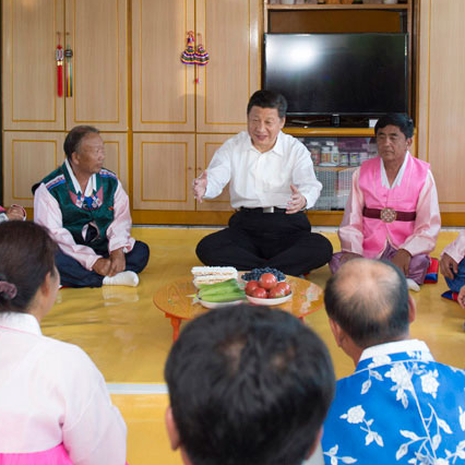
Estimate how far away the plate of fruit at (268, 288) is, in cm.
357.8
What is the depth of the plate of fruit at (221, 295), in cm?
364.6
